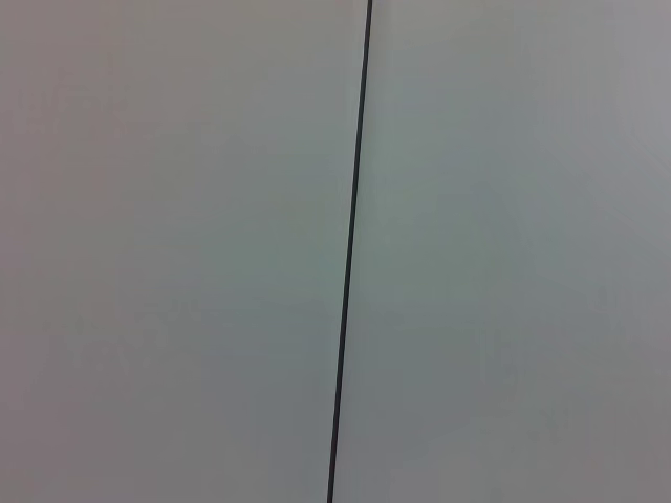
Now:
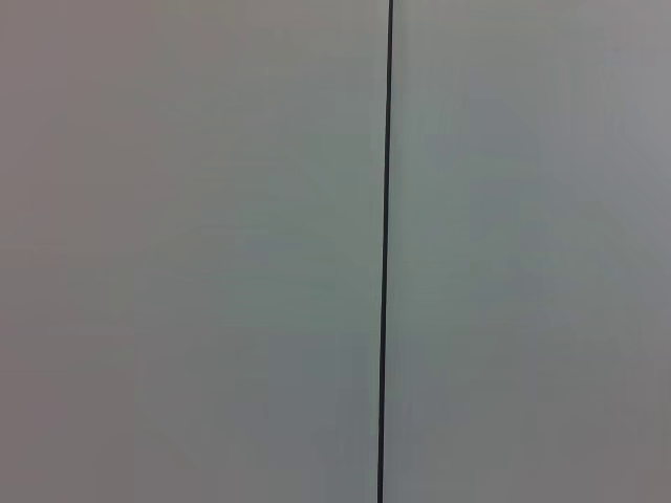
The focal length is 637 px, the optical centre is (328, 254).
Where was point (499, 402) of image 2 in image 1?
[461, 381]
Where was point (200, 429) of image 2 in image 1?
[143, 394]
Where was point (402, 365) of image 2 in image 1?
[362, 338]
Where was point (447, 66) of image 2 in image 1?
[428, 28]
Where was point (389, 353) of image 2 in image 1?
[350, 325]
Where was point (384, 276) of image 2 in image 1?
[349, 244]
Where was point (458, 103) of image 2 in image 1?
[438, 67]
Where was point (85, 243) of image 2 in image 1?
[28, 189]
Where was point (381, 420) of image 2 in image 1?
[337, 394]
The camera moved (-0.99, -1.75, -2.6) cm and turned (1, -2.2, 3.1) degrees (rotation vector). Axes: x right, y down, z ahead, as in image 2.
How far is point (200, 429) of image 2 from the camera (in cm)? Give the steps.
In image 1: (143, 394)
Lens distortion: small
With the camera's turn undone = (143, 394) rotated by (-1, 2.2, -3.1) degrees = (177, 413)
Disparity in x = 177 − 200 = -23 px
Pixels from centre = 177 − 328 = -151 px
Depth = (focal length × move right − pixels from centre × move ahead) / disparity = (637 × (-0.99) − (-151) × (-2.6)) / (-23) = (-630.63 − 392.6) / (-23) = -1023.23 / (-23) = 44.5 cm
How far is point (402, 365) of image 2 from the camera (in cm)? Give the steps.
In image 1: (362, 338)
Lens distortion: small
With the camera's turn undone = (362, 338) rotated by (-1, 2.2, -3.1) degrees = (392, 347)
Disparity in y = 347 − 365 = -18 px
Pixels from centre = 347 − 254 = 93 px
Depth = (focal length × move down − pixels from centre × move ahead) / disparity = (637 × (-1.75) − 93 × (-2.6)) / (-18) = (-1114.75 − (-241.8)) / (-18) = -872.95 / (-18) = 48.5 cm
